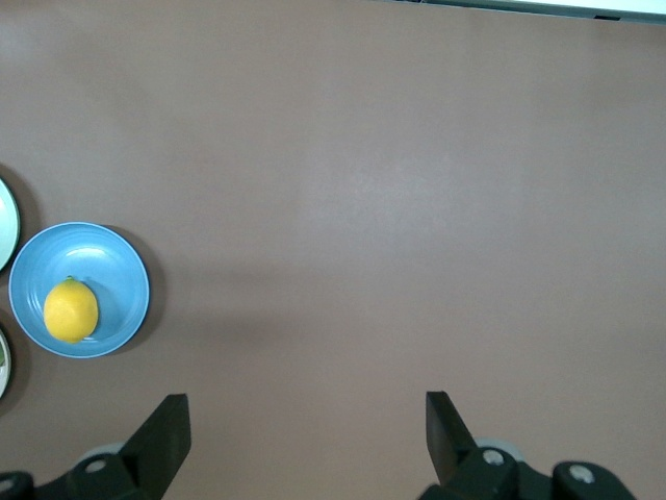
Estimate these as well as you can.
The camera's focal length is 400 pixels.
the depth at pixel (161, 360)?
60.6 cm

Guess how far pixel (442, 73) is from the lens.
58.9 cm

At what distance from the camera does pixel (373, 335) appear?
61.1 cm

distance camera pixel (455, 200)
60.1 cm

Determine the distance from pixel (442, 73) to pixel (455, 200).
18.7 cm

